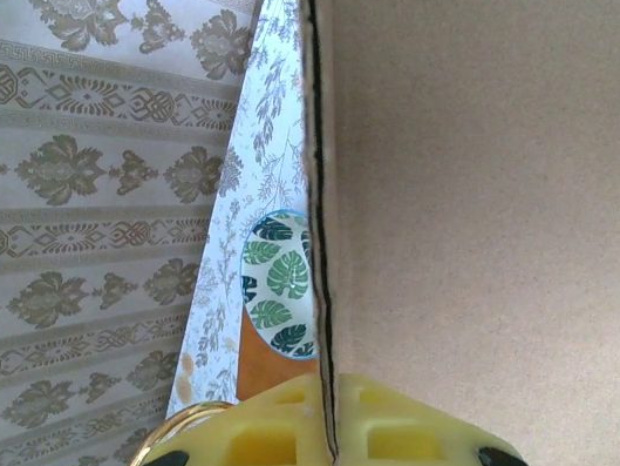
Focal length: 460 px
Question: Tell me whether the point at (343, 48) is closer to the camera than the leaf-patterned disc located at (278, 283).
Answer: Yes

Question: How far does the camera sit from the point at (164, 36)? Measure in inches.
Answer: 16.7 inches.

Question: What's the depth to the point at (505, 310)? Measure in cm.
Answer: It's about 11.6 centimeters away.

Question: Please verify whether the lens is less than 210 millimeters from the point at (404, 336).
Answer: Yes

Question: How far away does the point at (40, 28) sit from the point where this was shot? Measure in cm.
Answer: Roughly 36.0 centimeters from the viewpoint.

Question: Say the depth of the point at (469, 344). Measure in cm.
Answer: 11.6 centimeters, roughly.

